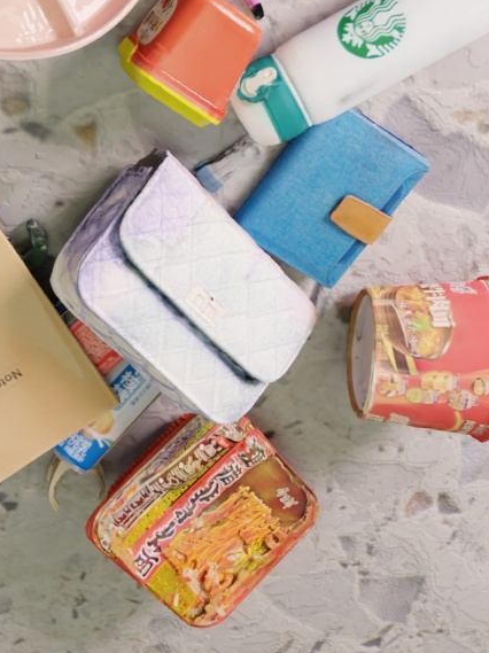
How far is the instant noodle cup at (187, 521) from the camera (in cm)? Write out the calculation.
Edges: (270, 442), (137, 583)
Real span ≈ 17.0 cm
Span in pixels = √((270 - 137)² + (583 - 442)²) = 194 px
Focal length ≈ 1050 px
Depth = focal length × real span / span in pixels = 1050 × 17.0 / 194 = 92.0 cm
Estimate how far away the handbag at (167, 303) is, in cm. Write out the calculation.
Edges: (97, 200), (277, 380)
Real span ≈ 19.3 cm
Span in pixels = √((277 - 97)² + (380 - 200)²) = 255 px
Depth = focal length × real span / span in pixels = 1050 × 19.3 / 255 = 79.5 cm
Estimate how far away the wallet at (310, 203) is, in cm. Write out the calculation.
Edges: (380, 126), (274, 257)
Real span ≈ 13.3 cm
Span in pixels = √((380 - 274)² + (257 - 126)²) = 169 px
Depth = focal length × real span / span in pixels = 1050 × 13.3 / 169 = 82.6 cm
